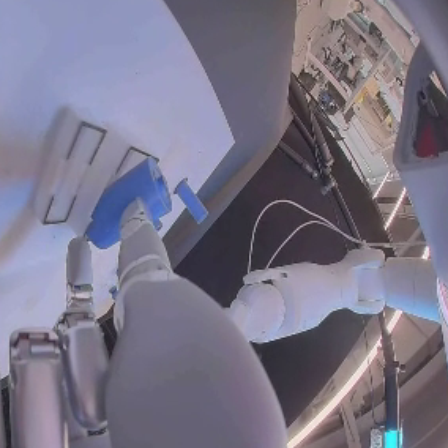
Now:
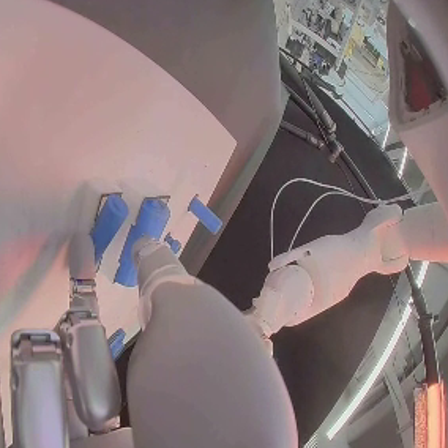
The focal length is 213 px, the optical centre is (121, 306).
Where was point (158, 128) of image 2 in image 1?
[158, 84]
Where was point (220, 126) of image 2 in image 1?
[221, 115]
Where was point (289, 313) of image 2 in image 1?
[257, 330]
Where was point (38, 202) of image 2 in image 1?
[10, 114]
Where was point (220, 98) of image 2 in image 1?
[227, 84]
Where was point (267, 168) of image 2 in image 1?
[258, 182]
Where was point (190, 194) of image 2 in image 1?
[179, 175]
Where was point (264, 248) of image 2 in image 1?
[242, 260]
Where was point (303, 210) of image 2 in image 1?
[287, 232]
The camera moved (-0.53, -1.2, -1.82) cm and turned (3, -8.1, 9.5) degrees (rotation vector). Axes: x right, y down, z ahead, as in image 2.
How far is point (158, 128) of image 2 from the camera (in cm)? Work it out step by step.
In image 1: (158, 84)
Lens distortion: too large to triangulate
Depth by eye ≈ 12.6 cm
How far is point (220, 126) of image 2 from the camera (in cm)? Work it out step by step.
In image 1: (221, 115)
Lens distortion: too large to triangulate
Depth by eye ≈ 18.9 cm
